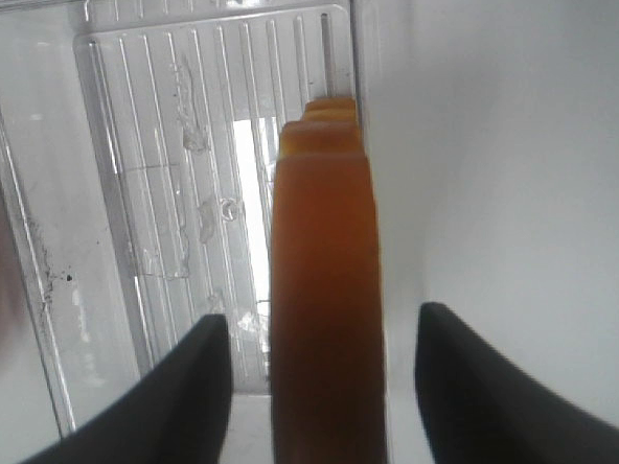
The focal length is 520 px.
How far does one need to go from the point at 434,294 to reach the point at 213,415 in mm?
144

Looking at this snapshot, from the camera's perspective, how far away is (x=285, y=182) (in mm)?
98

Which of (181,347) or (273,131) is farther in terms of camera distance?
(273,131)

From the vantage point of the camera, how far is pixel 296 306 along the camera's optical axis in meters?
0.092

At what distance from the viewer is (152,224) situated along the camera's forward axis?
242mm

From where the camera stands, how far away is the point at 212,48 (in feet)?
0.698

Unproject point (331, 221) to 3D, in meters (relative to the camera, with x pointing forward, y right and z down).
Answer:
(0.093, 0.004, -0.002)

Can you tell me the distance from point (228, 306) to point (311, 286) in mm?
163

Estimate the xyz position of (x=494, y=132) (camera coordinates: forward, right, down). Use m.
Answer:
(0.203, 0.072, -0.039)

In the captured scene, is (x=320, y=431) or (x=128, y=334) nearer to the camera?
(x=320, y=431)

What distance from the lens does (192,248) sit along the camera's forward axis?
242 millimetres

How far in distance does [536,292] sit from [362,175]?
153 millimetres

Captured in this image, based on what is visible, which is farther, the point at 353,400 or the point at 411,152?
the point at 411,152

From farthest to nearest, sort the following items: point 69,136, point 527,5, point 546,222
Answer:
point 69,136, point 546,222, point 527,5

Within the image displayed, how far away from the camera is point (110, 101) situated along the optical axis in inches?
8.97

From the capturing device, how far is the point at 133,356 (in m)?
0.266

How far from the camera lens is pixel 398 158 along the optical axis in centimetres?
21.3

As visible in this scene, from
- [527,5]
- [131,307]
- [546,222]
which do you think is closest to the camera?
[527,5]

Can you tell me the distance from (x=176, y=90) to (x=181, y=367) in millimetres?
157

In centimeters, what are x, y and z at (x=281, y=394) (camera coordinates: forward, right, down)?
(9.4, -0.5, 2.9)

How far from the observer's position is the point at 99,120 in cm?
23.1

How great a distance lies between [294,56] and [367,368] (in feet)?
0.494
